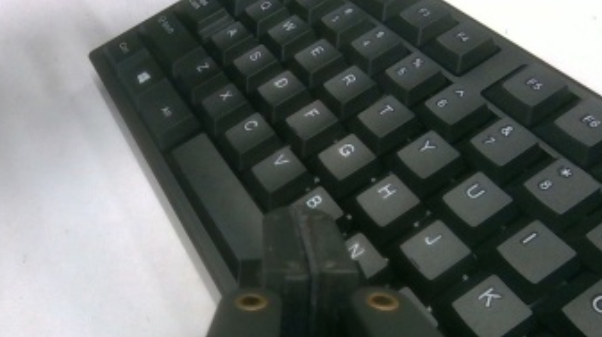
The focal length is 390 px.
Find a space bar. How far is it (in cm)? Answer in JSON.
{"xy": [222, 202], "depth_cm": 12.4}
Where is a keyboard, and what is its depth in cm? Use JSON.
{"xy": [359, 109], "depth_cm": 13.0}
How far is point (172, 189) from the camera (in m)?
0.134
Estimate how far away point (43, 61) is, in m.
0.202
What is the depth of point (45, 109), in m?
0.185
